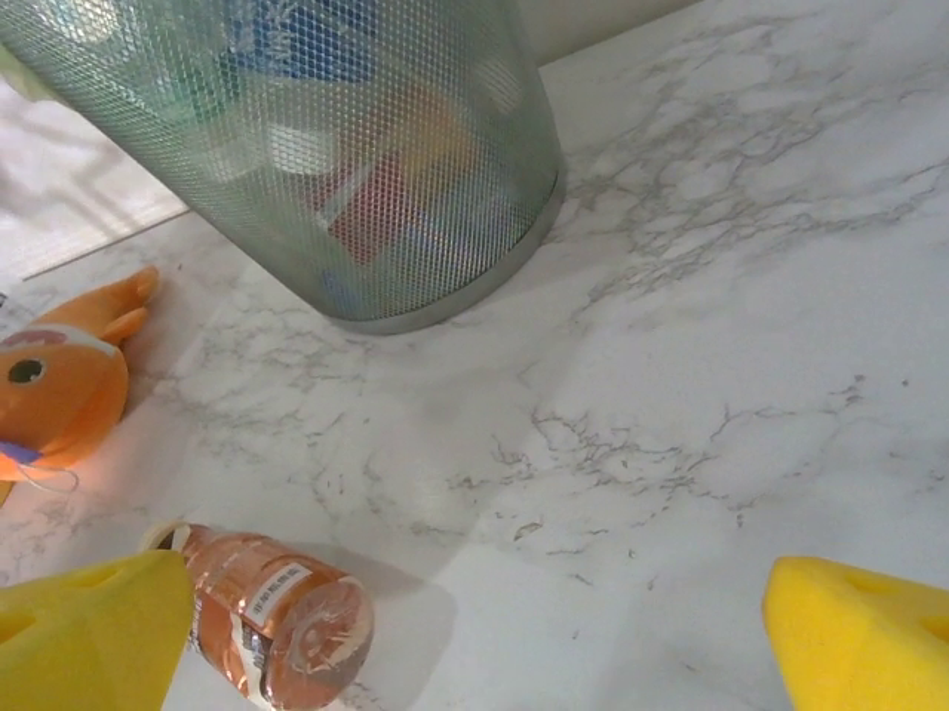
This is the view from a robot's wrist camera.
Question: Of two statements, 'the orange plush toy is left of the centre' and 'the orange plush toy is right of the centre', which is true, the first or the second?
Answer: the first

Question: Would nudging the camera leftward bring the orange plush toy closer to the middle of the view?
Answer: yes

